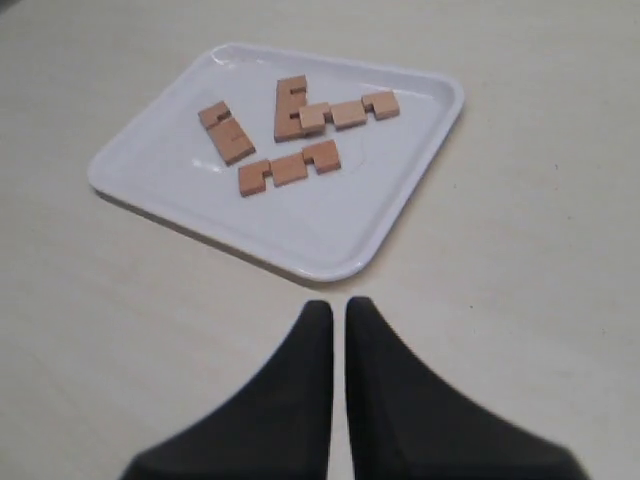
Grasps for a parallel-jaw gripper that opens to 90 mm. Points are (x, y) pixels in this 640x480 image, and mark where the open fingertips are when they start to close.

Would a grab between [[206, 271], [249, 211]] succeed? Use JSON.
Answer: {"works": true}

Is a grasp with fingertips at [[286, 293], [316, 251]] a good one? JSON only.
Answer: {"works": false, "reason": "slips"}

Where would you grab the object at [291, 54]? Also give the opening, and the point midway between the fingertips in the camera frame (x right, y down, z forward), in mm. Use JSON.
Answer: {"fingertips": [[179, 245], [209, 210]], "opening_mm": 34, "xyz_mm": [-87, 5, 349]}

